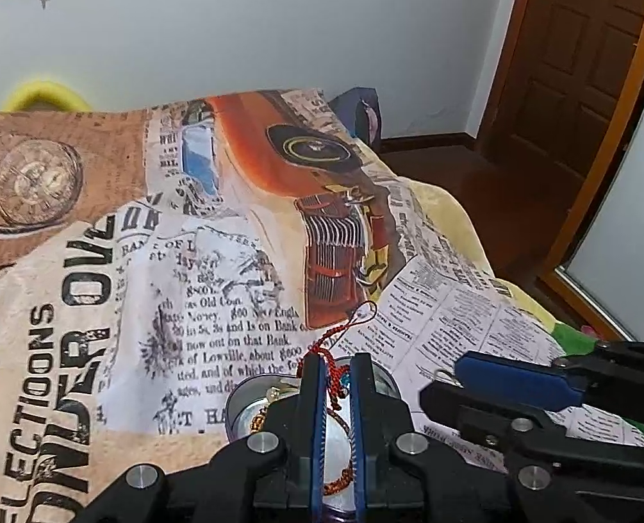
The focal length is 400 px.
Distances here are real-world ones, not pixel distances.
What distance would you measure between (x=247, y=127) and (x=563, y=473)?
63.0cm

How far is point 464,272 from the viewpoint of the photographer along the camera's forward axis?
0.369m

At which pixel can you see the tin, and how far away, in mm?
(248, 404), 211 mm

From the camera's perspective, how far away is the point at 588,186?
962 mm

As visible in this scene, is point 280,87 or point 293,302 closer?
point 293,302

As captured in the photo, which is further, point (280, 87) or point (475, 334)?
point (280, 87)

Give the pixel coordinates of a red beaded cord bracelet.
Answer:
(335, 366)

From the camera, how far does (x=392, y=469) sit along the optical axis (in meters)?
0.073

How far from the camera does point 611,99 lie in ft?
4.090

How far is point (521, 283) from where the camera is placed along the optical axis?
1248 mm

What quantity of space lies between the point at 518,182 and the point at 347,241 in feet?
5.984

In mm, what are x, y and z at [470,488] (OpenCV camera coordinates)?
(27, 42, 61)

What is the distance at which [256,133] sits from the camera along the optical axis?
61.0cm

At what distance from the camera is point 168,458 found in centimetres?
19.8

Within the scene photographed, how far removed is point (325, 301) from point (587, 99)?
1.743 meters

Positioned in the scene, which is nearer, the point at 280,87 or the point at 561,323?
the point at 561,323

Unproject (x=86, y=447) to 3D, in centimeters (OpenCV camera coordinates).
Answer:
(-13.7, 10.5, 17.8)

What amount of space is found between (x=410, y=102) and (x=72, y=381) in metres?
1.870

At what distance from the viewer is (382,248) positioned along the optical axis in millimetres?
383

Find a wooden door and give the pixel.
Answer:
(588, 14)
